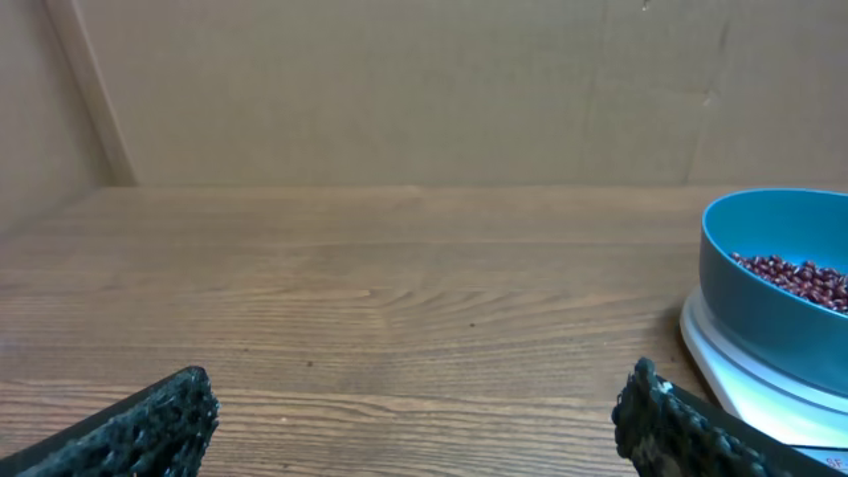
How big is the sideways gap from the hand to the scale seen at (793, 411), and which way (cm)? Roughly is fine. Right 22 centimeters.
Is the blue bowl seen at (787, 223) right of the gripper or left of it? Right.
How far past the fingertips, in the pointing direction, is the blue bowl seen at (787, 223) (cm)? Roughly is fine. Roughly 23 centimeters.
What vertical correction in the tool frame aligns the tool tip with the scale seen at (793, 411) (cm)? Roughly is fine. Down 13 centimeters.
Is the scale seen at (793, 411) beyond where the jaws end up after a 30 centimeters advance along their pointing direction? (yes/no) No.
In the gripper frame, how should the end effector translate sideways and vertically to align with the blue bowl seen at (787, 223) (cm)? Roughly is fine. Right 28 centimeters, down 6 centimeters.
